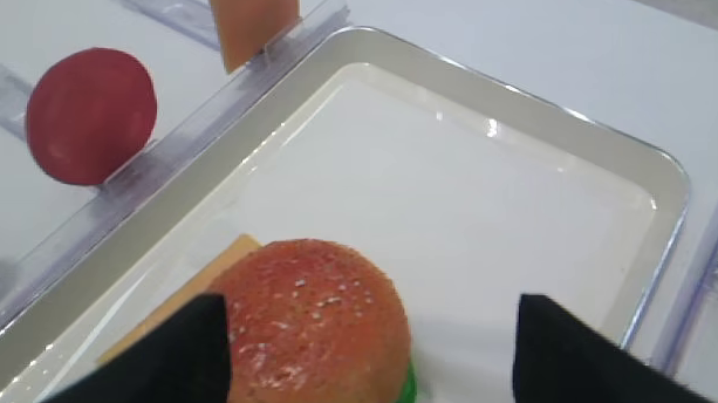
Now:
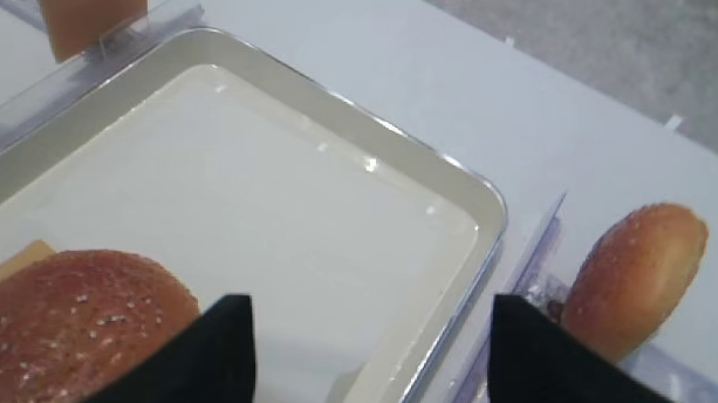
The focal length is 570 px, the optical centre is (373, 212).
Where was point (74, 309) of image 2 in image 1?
[295, 293]
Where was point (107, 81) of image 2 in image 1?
[275, 86]
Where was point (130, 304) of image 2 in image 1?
[342, 286]
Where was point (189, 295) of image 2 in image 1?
[386, 277]
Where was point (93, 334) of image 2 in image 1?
[315, 315]
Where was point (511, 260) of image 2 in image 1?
[697, 234]
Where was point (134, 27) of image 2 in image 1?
[290, 34]
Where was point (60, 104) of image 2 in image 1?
[237, 112]
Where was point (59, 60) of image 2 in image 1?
[228, 72]
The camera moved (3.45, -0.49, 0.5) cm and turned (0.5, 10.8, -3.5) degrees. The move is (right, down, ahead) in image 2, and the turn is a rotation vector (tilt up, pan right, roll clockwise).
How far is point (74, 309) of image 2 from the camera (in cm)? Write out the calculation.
In image 1: (295, 293)
Lens distortion: small
With the camera's turn undone = (295, 293) rotated by (-0.5, -10.8, 3.5) degrees = (176, 293)
Parallax in x = 176 - 74 = 102 px
Pixels from centre = 176 - 373 = -197 px
Depth = (focal length * move right - pixels from centre * move ahead) / parallax = (570 * 3.45 - (-197) * 0.5) / 102 = (1966.5 - (-98.5)) / 102 = 2065 / 102 = 20.2 cm
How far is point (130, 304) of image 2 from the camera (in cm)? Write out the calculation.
In image 1: (342, 286)
Lens distortion: small
With the camera's turn undone = (342, 286) rotated by (-0.5, -10.8, 3.5) degrees = (227, 288)
Parallax in x = 227 - 130 = 97 px
Pixels from centre = 227 - 373 = -146 px
Depth = (focal length * move right - pixels from centre * move ahead) / parallax = (570 * 3.45 - (-146) * 0.5) / 97 = (1966.5 - (-73)) / 97 = 2039.5 / 97 = 21.0 cm
